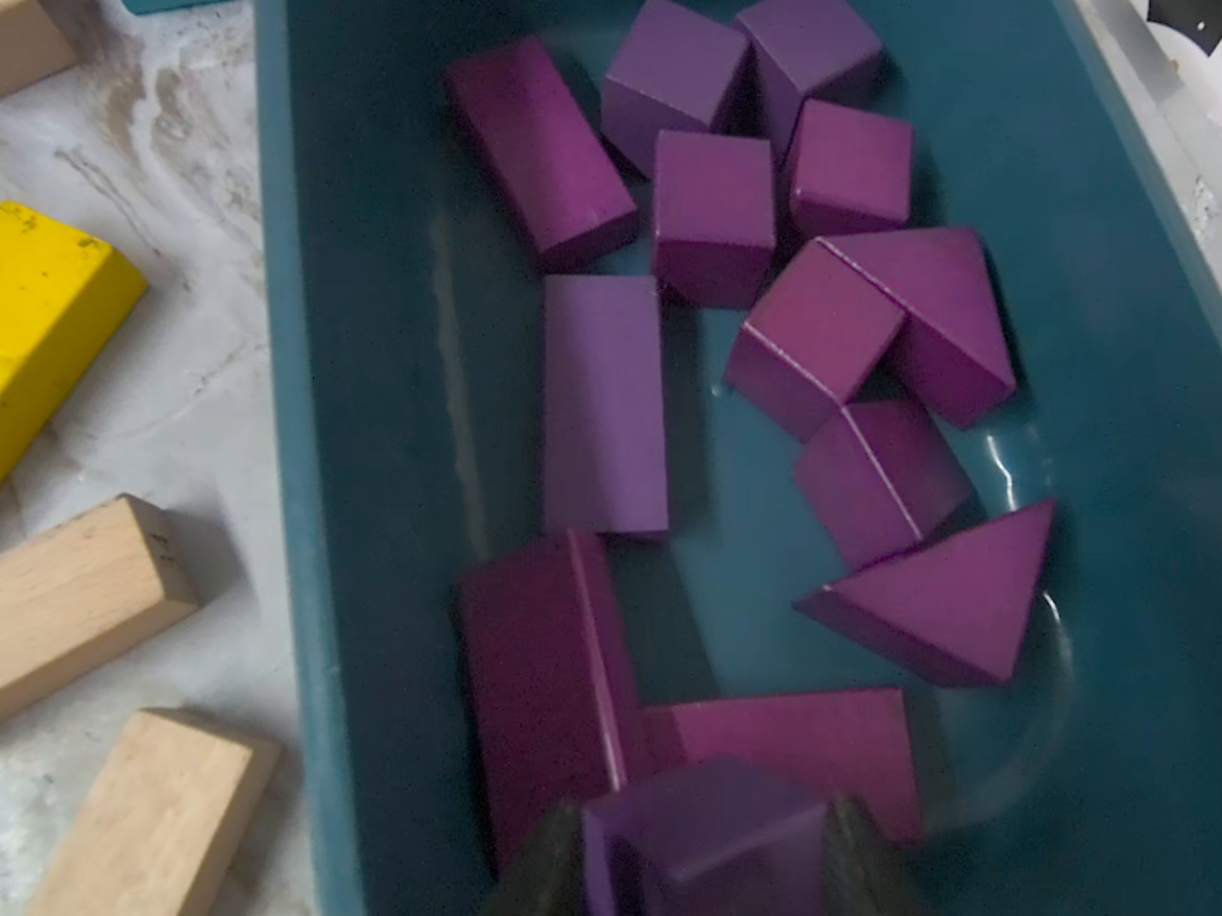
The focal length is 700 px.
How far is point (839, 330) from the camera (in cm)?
15.9
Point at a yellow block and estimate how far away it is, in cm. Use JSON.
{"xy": [27, 288], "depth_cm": 15.5}
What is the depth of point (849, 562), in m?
0.17
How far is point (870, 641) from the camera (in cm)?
15.8
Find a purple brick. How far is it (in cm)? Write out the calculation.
Location: (570, 200)
Opposite edges: (491, 51), (598, 255)
Size in pixels = sqrt((598 - 491)^2 + (255 - 51)^2) = 230 px
Physical size ≈ 6.0 cm
Depth = focal length * physical size / size in pixels = 700 * 6.0 / 230 = 18.3 cm
